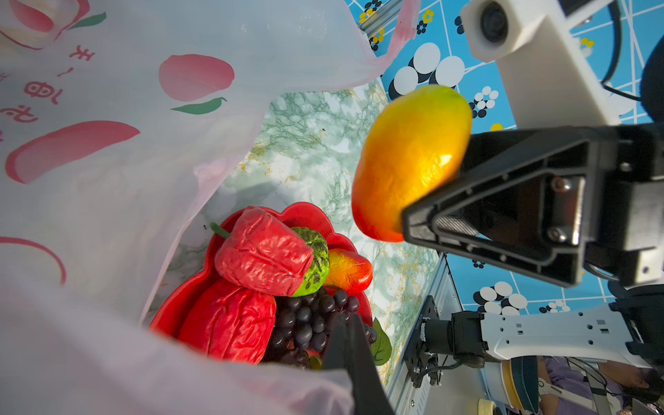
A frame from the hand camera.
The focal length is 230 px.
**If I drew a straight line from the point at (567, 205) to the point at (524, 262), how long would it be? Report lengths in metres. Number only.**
0.029

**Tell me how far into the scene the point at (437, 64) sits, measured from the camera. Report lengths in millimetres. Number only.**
677

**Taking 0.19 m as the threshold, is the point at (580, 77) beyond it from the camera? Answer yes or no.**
No

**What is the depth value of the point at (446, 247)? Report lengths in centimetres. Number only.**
10.9

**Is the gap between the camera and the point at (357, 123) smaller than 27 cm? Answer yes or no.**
No

